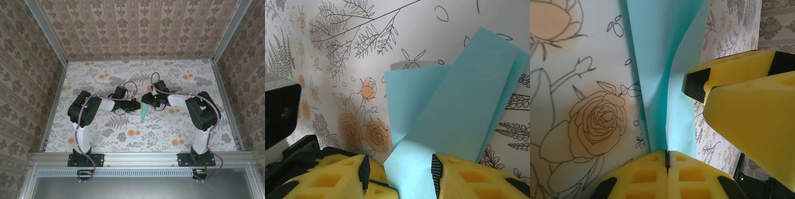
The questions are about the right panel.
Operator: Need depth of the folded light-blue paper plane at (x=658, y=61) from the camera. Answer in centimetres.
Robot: 8.5 centimetres
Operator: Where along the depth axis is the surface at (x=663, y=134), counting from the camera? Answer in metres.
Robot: 0.097 metres
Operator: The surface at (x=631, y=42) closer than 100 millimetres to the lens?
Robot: yes
